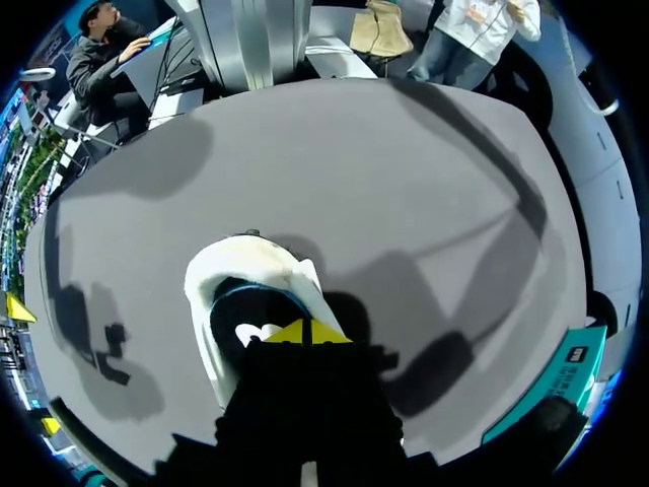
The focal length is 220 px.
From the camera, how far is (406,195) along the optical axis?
0.22m

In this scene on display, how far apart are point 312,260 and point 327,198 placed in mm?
64

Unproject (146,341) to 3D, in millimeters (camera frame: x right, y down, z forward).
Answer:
(-190, 110, 163)

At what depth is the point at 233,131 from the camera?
230 millimetres

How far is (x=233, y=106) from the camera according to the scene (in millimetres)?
241

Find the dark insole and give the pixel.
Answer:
(254, 327)

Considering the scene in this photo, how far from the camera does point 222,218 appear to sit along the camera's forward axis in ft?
0.66

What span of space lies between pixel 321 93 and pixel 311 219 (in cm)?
19.6

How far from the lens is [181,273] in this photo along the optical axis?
18.6cm

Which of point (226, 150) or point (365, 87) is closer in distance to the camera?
point (226, 150)

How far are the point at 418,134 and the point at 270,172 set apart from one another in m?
0.21

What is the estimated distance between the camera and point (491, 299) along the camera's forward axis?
199 mm

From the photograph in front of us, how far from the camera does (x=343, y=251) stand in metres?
0.20

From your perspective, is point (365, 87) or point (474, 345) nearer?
point (474, 345)

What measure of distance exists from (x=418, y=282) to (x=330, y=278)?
9.1cm

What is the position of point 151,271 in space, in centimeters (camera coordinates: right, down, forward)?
(-18.2, 3.2, 18.3)

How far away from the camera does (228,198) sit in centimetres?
20.8

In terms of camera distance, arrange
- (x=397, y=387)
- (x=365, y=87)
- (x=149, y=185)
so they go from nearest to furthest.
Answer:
(x=397, y=387)
(x=149, y=185)
(x=365, y=87)
